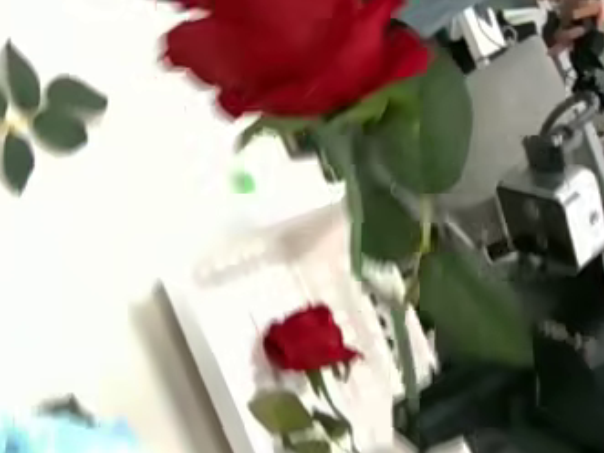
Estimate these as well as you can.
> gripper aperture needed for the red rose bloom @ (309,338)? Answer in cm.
7.4 cm
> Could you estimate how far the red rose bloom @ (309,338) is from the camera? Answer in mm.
678 mm
